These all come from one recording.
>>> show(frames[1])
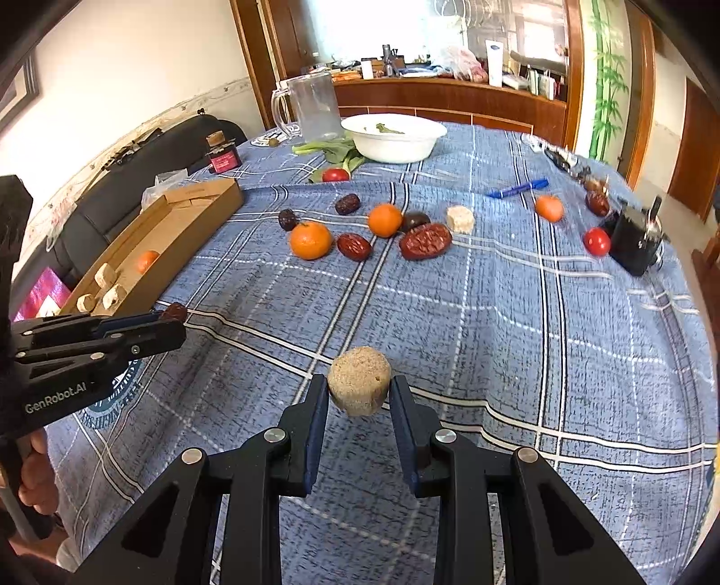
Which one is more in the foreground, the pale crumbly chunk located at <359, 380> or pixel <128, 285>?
the pale crumbly chunk located at <359, 380>
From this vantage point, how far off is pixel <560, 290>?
0.18 m
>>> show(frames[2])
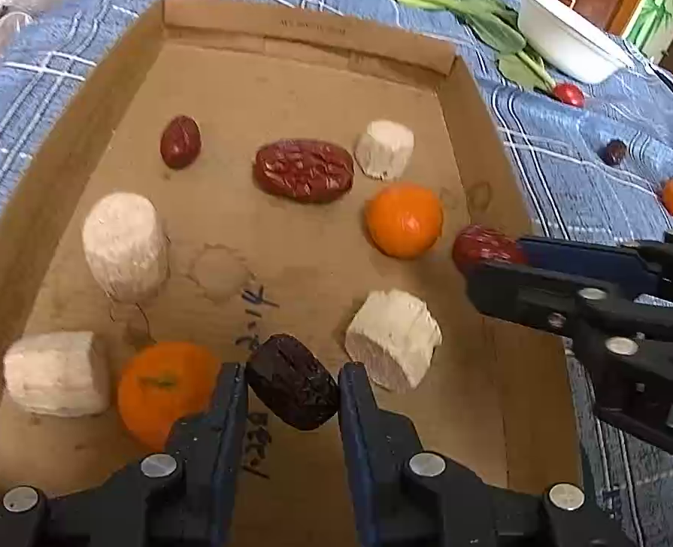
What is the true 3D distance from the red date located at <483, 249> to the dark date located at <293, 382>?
0.08 m
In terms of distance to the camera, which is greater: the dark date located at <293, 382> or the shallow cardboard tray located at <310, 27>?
the shallow cardboard tray
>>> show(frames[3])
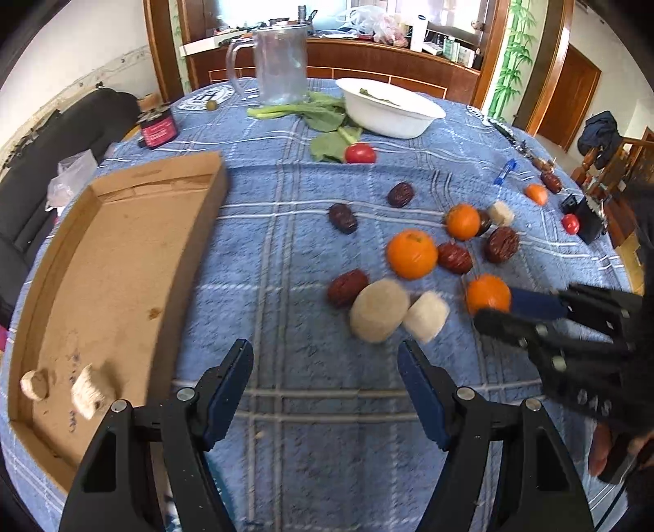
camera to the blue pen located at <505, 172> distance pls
0.27 m
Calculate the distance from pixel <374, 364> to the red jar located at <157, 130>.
0.40 m
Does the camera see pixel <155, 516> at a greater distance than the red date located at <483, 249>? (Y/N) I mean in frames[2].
N
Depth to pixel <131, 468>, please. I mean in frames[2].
0.07 m
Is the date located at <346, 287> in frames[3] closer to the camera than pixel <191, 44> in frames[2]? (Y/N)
Y
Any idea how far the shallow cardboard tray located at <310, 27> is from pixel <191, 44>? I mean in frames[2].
0.08 m
